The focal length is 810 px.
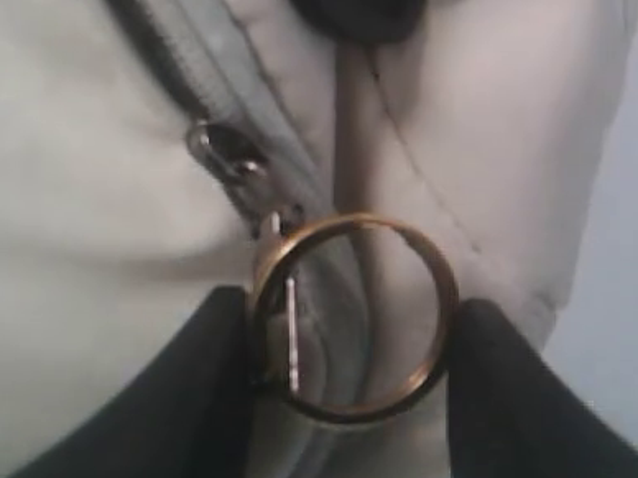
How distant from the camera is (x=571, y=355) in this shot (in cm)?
36.1

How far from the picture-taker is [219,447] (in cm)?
8.0

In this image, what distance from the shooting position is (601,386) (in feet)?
1.22

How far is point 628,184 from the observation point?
0.35 meters

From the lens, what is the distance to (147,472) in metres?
0.07

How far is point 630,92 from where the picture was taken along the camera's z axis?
1.096ft

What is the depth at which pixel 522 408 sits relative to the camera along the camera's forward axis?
8.6 cm
